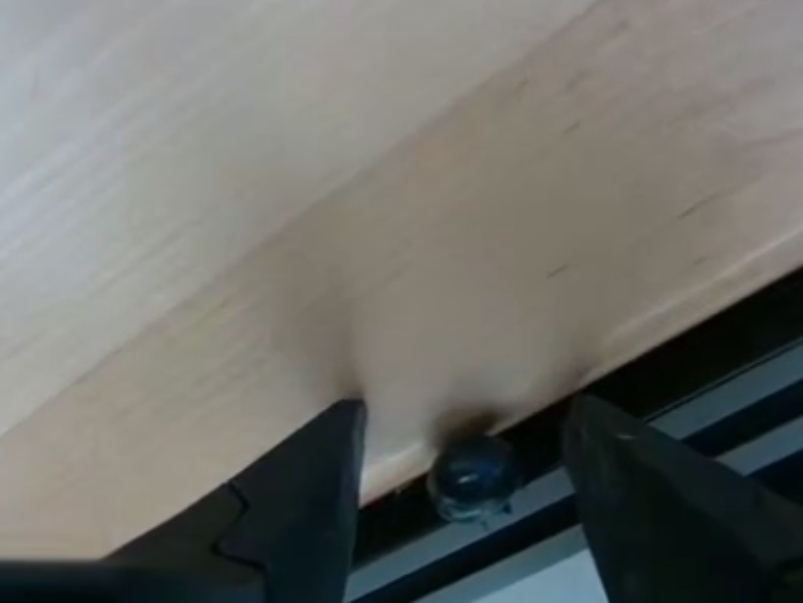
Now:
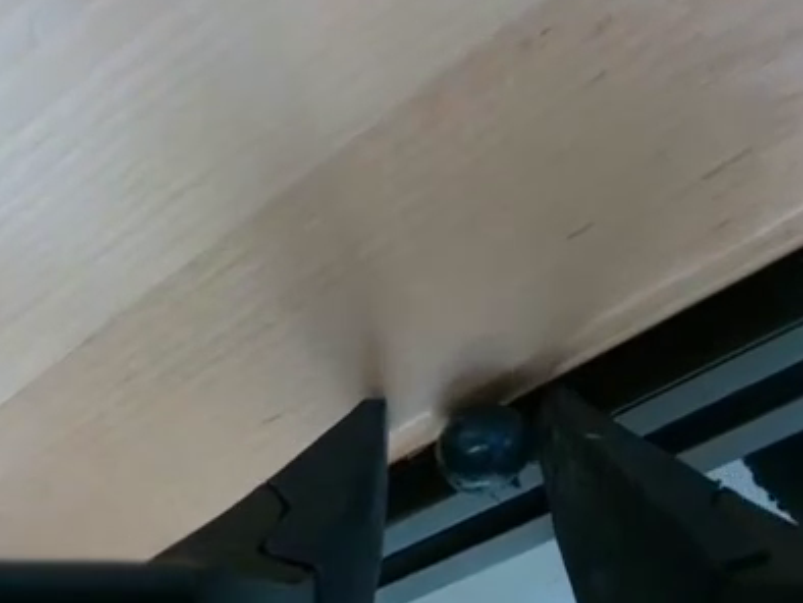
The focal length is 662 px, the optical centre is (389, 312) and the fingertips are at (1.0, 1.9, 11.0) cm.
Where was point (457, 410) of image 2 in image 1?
[448, 441]
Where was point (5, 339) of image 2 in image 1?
[0, 376]
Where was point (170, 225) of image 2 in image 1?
[165, 265]
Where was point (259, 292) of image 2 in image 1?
[252, 329]
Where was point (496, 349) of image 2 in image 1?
[485, 383]
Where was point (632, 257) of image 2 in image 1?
[614, 293]
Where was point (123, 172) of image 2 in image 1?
[120, 215]
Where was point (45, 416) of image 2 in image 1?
[38, 452]
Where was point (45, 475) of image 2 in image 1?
[37, 511]
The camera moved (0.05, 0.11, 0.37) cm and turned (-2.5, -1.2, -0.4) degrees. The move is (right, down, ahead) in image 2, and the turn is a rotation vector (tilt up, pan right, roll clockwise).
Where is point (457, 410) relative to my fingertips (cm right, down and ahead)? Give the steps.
In image 1: (448, 441)
Lens distortion: small
Corrected for the turn = (448, 441) rotated by (2.5, 1.2, 0.4) degrees = (461, 412)
Disparity in x = 461 - 457 = 4 px, too small to triangulate
Depth by eye ≈ 11.1 cm
Right of the camera = (x - centre x) · depth / focal length = (457 - 389) · 11.1 / 662 = 1.1 cm
Down from the camera = (y - centre y) · depth / focal length = (410 - 312) · 11.1 / 662 = 1.6 cm
From the fingertips = (right, down, depth) - fingertips = (1.1, 1.6, 11.1) - (1.0, 1.9, 11.0) = (0.1, -0.3, 0.1) cm
Would the fingertips close on that exact spot? yes
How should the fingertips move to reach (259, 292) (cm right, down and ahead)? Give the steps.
In image 1: (252, 329)
Lens distortion: small
Corrected for the turn = (252, 329) rotated by (2.5, 1.2, 0.4) degrees = (266, 299)
Disparity in x = 266 - 259 = 7 px, too small to triangulate
Depth by eye ≈ 10.2 cm
Right of the camera = (x - centre x) · depth / focal length = (259 - 389) · 10.2 / 662 = -2.0 cm
Down from the camera = (y - centre y) · depth / focal length = (292 - 312) · 10.2 / 662 = -0.3 cm
From the fingertips = (right, down, depth) - fingertips = (-2.0, -0.3, 10.2) - (1.0, 1.9, 11.0) = (-3.0, -2.2, -0.8) cm
Would the fingertips close on that exact spot? no
